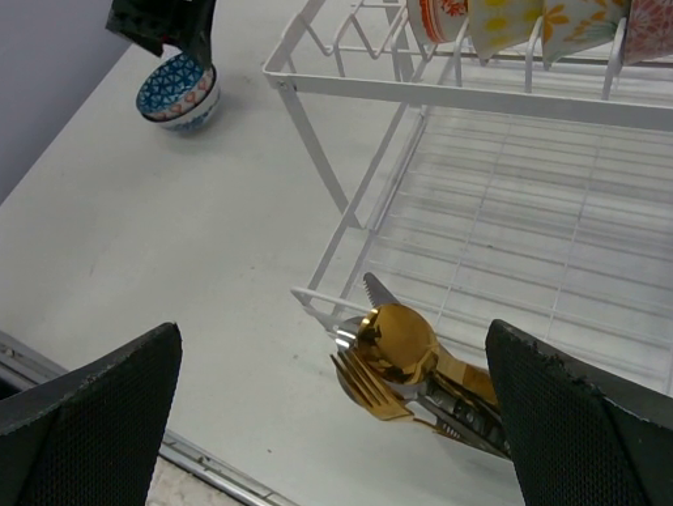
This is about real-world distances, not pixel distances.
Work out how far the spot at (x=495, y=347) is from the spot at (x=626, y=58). 0.179 metres.
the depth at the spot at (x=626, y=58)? 0.237 metres.
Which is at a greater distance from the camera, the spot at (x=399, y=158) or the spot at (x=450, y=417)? The spot at (x=399, y=158).
